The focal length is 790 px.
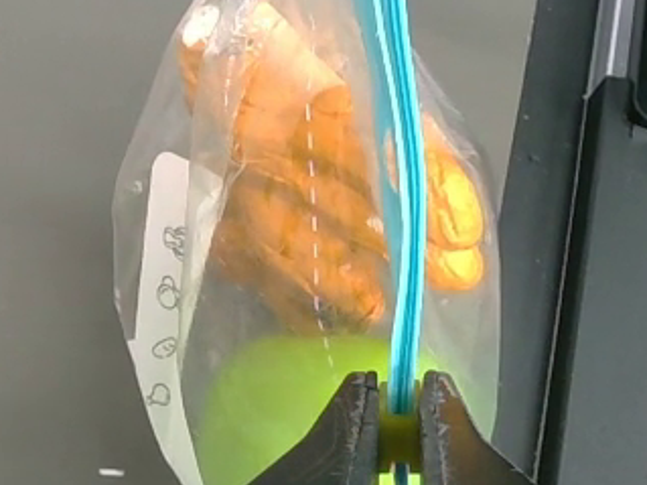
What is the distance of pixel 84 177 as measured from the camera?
302 millimetres

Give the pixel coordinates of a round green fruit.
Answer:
(278, 402)

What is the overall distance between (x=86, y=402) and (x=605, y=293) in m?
0.207

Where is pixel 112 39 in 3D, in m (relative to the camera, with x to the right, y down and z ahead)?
(-0.082, -0.079, 0.325)

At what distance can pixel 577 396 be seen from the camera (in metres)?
0.304

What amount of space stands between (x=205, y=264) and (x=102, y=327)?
0.308 ft

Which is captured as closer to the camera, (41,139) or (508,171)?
(41,139)

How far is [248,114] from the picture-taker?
0.198m

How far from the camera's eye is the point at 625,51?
0.371 m

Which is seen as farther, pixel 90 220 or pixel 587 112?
pixel 587 112

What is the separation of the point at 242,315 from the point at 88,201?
0.119m

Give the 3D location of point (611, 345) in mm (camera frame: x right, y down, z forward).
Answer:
(118, 43, 315)

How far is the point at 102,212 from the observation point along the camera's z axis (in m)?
0.298

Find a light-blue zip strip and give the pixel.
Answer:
(388, 108)

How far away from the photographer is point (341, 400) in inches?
4.98

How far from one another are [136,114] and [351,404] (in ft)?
0.715

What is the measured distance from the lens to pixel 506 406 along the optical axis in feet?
1.004

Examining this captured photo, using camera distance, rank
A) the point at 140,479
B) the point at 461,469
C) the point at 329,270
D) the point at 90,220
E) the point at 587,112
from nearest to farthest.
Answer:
the point at 461,469 → the point at 329,270 → the point at 140,479 → the point at 90,220 → the point at 587,112

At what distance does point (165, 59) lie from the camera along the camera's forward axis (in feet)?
1.038
